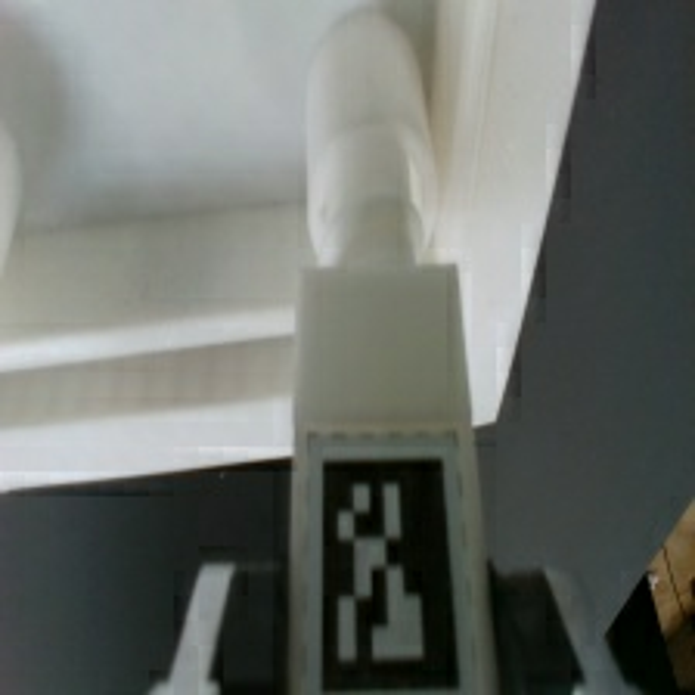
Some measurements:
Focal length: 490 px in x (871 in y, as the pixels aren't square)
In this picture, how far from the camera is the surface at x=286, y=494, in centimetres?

24.1

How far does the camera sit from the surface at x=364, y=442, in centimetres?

7.9

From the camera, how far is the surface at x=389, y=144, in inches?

3.8

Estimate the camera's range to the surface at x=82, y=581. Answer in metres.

0.266

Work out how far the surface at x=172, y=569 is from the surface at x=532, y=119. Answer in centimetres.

22.8

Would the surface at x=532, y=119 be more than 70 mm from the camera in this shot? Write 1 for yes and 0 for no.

1

